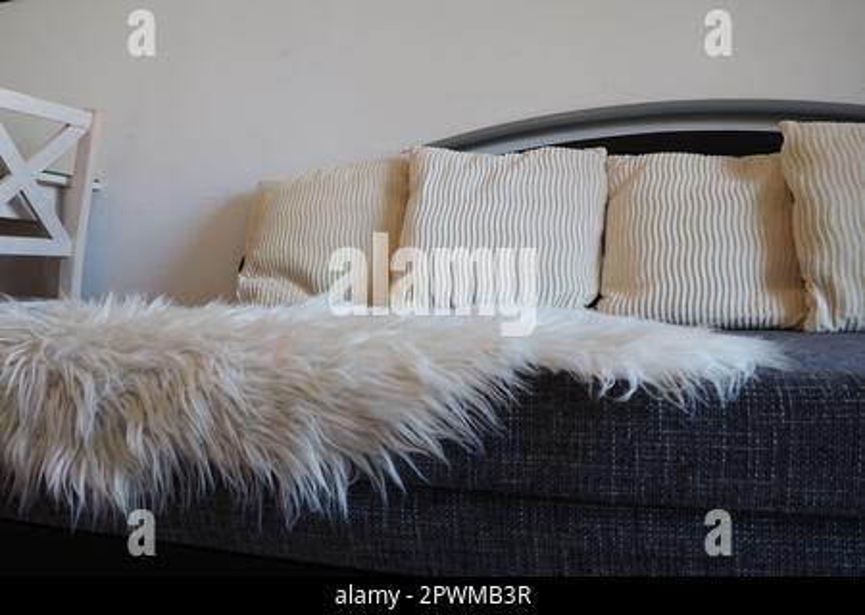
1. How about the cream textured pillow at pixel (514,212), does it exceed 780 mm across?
no
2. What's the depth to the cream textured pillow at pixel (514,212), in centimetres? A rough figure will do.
It's about 155 cm away.
